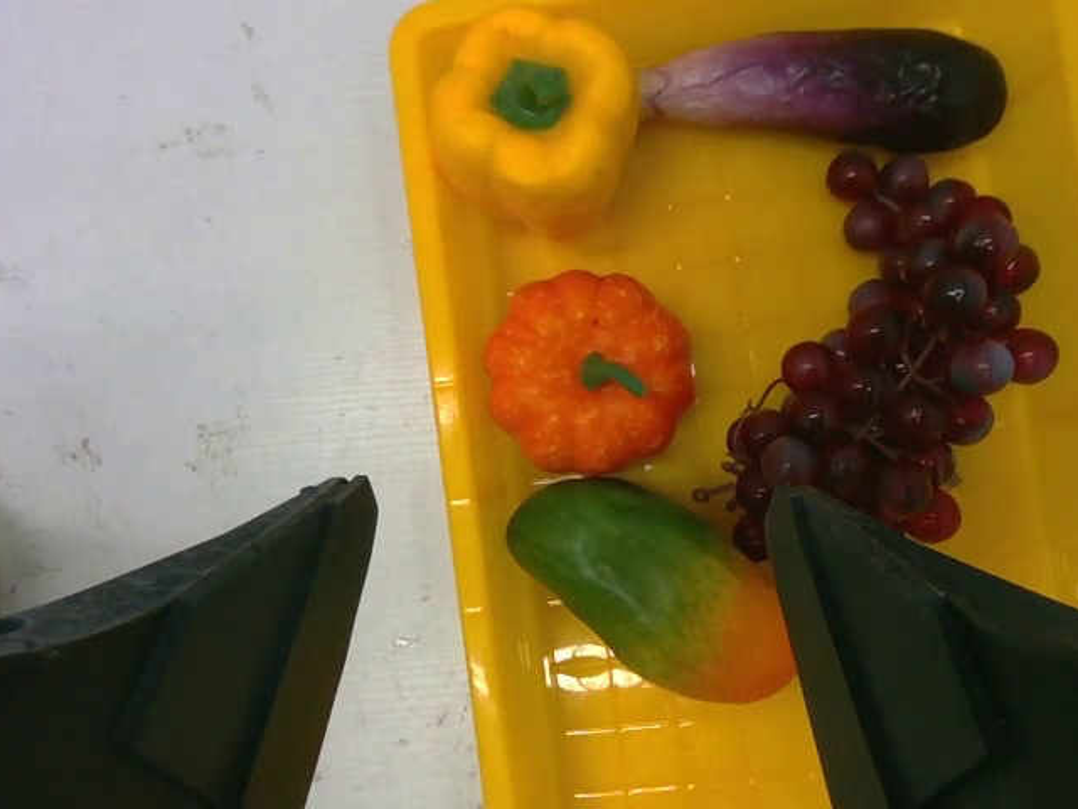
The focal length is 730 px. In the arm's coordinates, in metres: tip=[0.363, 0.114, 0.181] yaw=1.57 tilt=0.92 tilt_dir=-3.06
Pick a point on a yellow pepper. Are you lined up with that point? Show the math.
Yellow pepper: at (536, 101)
Where the gripper would land, going straight down: (609, 467)
Error right in the image ≈ -0.022 m
Error up in the image ≈ 0.125 m
Image right, in the arm's axes = (cos(yaw), sin(yaw)) = (cos(1.57), sin(1.57)) = (0.001, 1.000)
Image up, in the arm's axes = (-sin(yaw), cos(yaw)) = (-1.000, 0.001)
Move = error right * image right + error up * image up = -0.022 * (0.001, 1.000) + 0.125 * (-1.000, 0.001) = (-0.125, -0.022) m
New position = tip + move = (0.363, 0.114) + (-0.125, -0.022) = (0.238, 0.092) m
Length of the move = sqrt((-0.125)^2 + (-0.022)^2) = 0.127 m
Lined up (within 0.02 m)? 0.127 >= 0.02, so no
